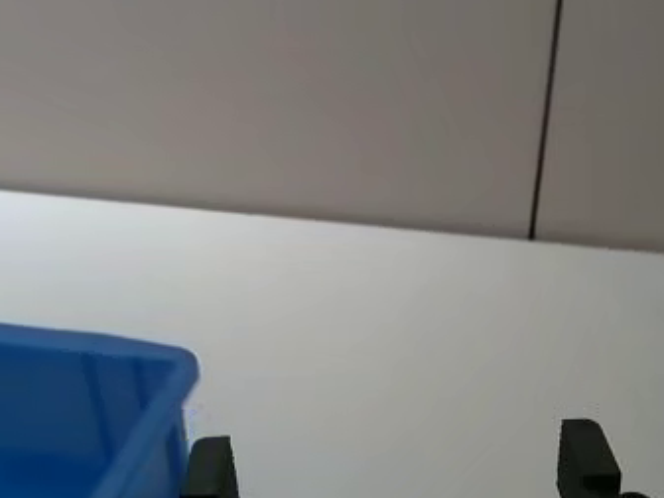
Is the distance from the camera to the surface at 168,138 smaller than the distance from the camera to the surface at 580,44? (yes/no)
no
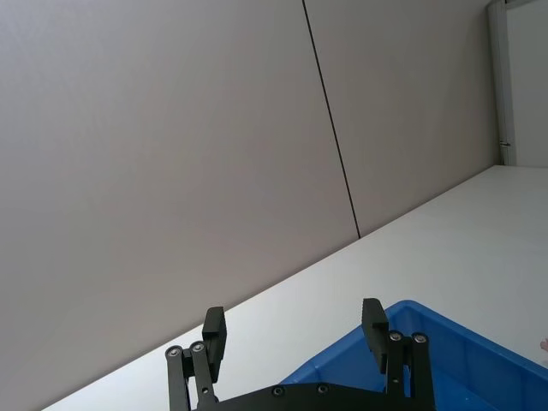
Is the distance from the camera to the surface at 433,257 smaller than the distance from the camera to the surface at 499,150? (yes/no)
yes
